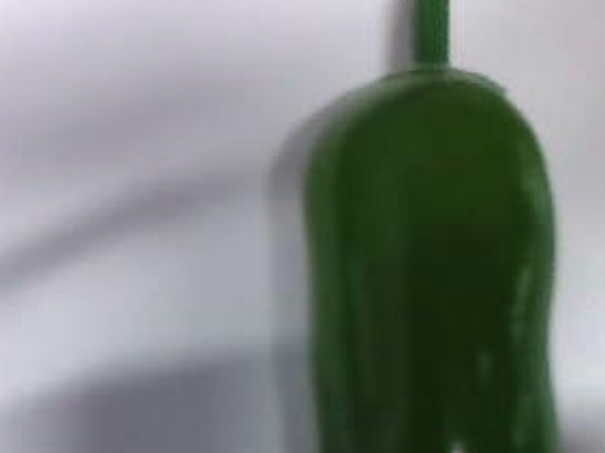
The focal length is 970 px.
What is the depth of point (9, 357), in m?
0.14
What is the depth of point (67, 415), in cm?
14.2
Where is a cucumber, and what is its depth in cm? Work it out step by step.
Position in the image: (439, 383)
Edges: (315, 425), (554, 418)
Span in pixels = √((554 − 315)² + (425 − 418)²) = 239 px
Real span ≈ 3.1 cm
Depth = focal length × real span / span in pixels = 970 × 3.1 / 239 = 12.6 cm
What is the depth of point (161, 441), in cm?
14.3
